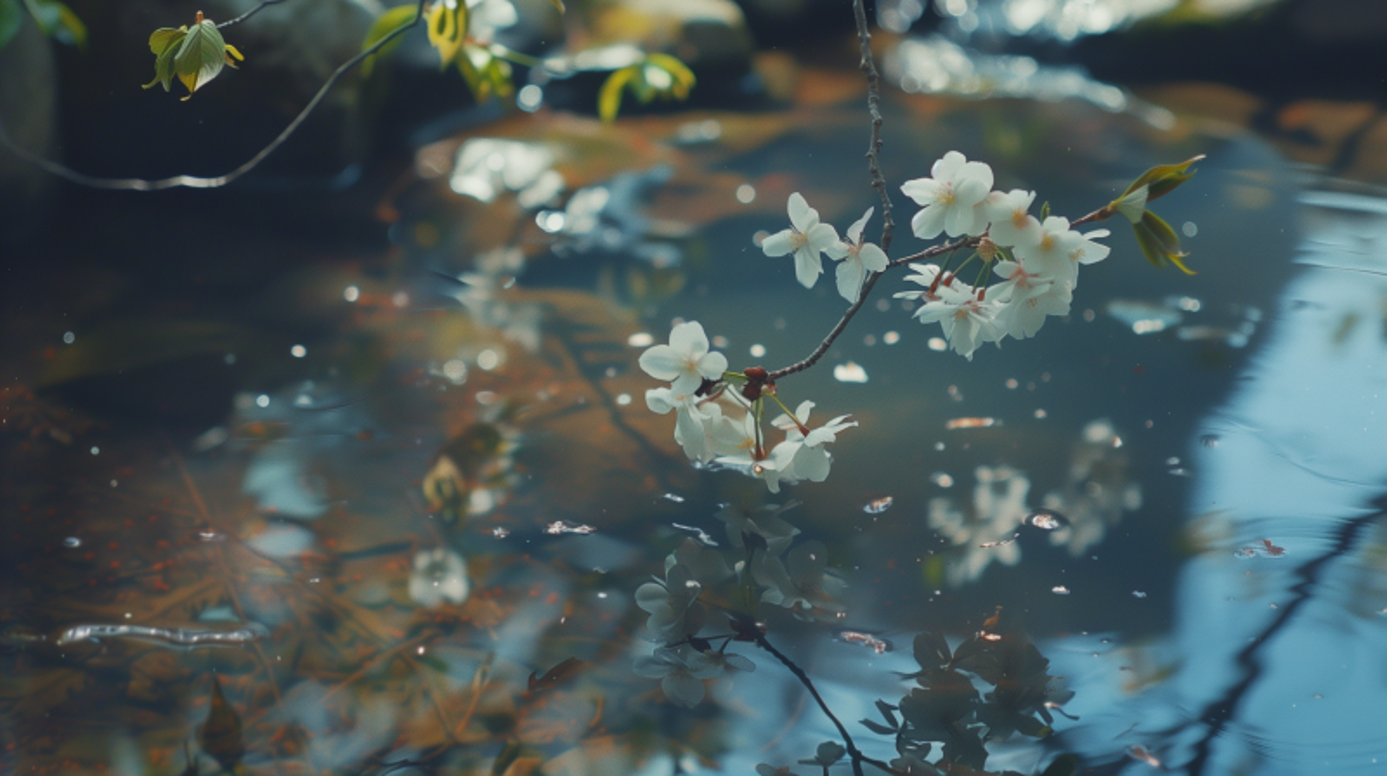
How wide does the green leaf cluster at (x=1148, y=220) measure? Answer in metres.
0.031 metres.
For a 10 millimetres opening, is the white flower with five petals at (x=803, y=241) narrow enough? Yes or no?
No.
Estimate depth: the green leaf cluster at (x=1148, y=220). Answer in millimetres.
398 millimetres.
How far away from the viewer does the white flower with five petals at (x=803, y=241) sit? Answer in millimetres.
460 millimetres.
